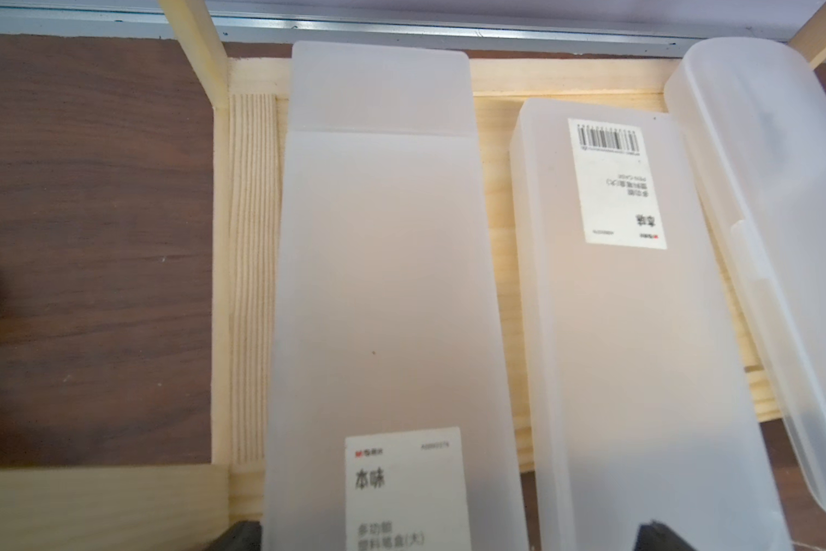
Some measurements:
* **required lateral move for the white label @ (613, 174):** right
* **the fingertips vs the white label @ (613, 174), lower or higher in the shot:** lower
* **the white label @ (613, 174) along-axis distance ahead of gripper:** 4 in
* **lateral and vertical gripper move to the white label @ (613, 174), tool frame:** right 3 in / up 3 in
